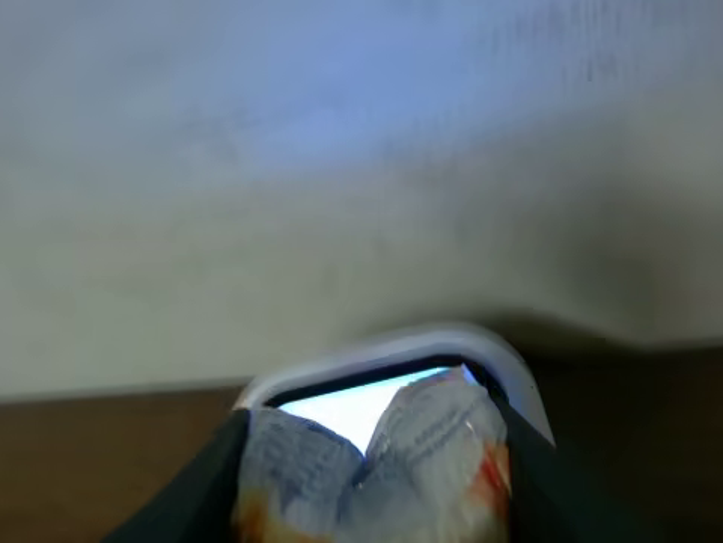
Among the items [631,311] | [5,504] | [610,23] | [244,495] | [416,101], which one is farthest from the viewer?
[5,504]

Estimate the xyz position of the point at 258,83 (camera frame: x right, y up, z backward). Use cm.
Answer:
(-2.8, 5.2, -13.4)

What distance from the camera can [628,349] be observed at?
0.203 metres

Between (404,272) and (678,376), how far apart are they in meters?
0.115

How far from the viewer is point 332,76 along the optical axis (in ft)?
0.427

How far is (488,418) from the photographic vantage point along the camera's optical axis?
0.267ft

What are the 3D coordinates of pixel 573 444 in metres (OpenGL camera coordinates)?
(0.081, -0.066, -0.187)

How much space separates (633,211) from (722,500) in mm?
100

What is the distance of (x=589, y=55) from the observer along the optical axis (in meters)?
0.118

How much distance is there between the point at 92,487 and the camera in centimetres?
24.6

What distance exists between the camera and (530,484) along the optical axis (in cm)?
6.9

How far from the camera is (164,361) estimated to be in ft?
0.853

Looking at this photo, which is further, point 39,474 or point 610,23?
point 39,474

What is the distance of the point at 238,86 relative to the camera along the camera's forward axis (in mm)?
135

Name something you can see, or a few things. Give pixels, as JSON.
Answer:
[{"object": "crinkled white pouch", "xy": [387, 438]}, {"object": "scanner", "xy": [401, 350]}]

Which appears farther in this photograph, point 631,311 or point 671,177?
point 631,311

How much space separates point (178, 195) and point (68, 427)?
0.192 meters

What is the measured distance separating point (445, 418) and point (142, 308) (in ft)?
0.609
